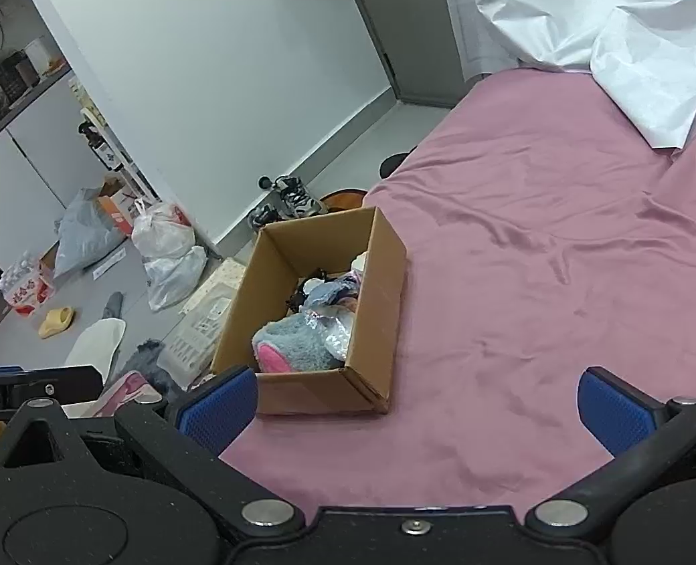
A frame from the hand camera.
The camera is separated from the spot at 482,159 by 0.627m.
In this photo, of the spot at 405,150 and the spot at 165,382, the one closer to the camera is the spot at 165,382.
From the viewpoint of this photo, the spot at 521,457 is 0.360m away.
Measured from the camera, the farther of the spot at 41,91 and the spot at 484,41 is the spot at 41,91.
